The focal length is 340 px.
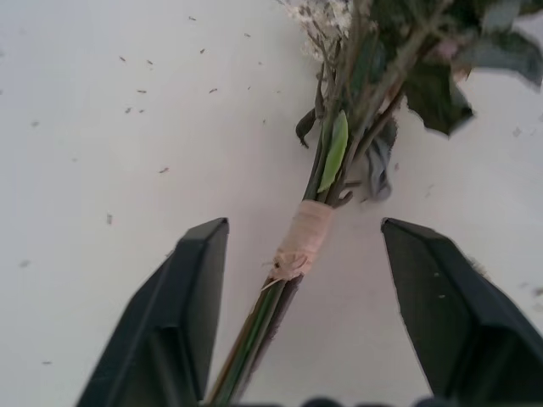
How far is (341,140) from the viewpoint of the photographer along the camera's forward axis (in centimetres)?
11.6

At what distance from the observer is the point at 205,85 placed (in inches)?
6.61

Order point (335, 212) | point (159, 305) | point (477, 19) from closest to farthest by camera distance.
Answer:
point (159, 305)
point (477, 19)
point (335, 212)

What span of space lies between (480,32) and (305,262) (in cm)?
8.9

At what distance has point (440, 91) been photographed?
0.371ft

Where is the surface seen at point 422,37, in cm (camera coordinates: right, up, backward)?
(4.8, 5.3, -10.5)

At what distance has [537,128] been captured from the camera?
0.169 m

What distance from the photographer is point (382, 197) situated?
0.144m

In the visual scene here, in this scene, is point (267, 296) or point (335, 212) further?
point (335, 212)

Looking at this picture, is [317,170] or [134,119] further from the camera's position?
[134,119]

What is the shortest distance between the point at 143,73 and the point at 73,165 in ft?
0.191

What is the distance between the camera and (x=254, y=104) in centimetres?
16.5

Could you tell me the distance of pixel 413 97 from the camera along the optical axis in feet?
0.400

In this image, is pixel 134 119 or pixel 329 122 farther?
pixel 134 119

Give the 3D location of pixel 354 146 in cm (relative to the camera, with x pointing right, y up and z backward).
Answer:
(3.0, 2.1, -12.1)

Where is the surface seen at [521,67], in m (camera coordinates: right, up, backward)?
(0.079, 0.044, -0.103)

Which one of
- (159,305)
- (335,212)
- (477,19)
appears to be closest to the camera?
(159,305)

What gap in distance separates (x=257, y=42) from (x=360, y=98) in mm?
88

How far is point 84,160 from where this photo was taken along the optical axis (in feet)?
0.490

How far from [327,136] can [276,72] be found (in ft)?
0.226

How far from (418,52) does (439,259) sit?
0.238ft

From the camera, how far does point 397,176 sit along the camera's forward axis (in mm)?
152
